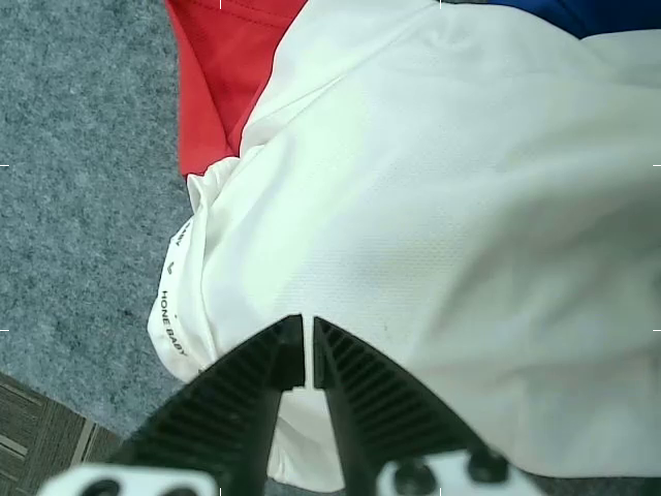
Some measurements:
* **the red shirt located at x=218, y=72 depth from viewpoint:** 23 centimetres.
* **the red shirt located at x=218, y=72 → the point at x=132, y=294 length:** 13 centimetres.
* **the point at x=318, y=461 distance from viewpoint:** 20 centimetres.
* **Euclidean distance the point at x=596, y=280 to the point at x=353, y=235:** 9 centimetres.
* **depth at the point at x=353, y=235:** 15 centimetres.
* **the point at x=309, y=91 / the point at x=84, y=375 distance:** 22 centimetres.
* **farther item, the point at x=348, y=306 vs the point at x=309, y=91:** The point at x=309, y=91.
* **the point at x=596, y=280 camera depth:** 16 centimetres.
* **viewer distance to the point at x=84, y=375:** 28 centimetres.
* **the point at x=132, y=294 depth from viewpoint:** 27 centimetres.
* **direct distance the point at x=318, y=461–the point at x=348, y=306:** 9 centimetres.
